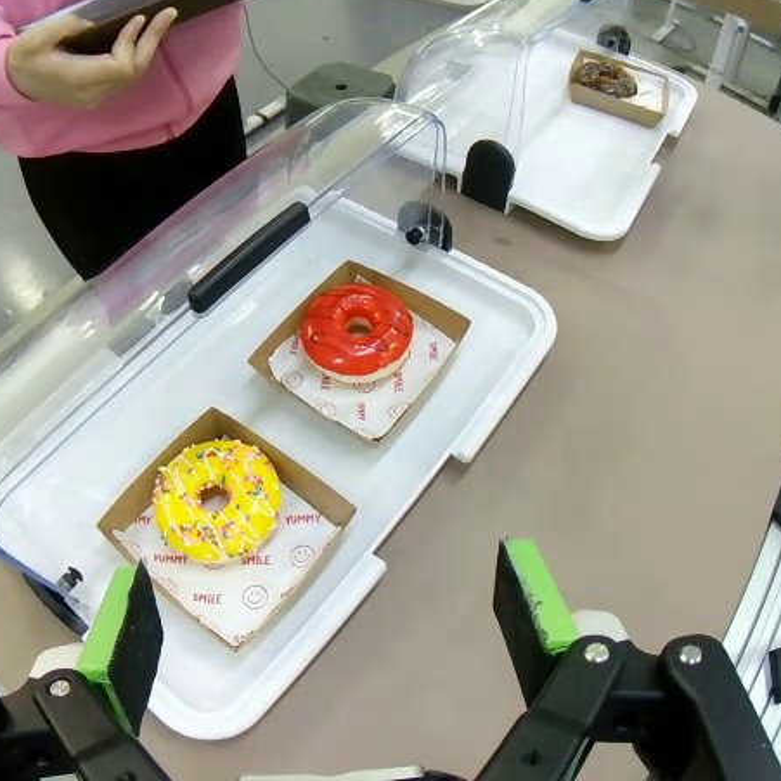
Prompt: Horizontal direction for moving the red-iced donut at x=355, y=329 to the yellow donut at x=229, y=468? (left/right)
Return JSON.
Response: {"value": "left"}

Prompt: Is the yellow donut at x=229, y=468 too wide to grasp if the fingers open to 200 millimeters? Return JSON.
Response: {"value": false}

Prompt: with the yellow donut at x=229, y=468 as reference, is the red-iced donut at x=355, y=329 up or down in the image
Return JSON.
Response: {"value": "up"}

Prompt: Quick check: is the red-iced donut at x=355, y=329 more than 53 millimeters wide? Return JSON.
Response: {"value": true}

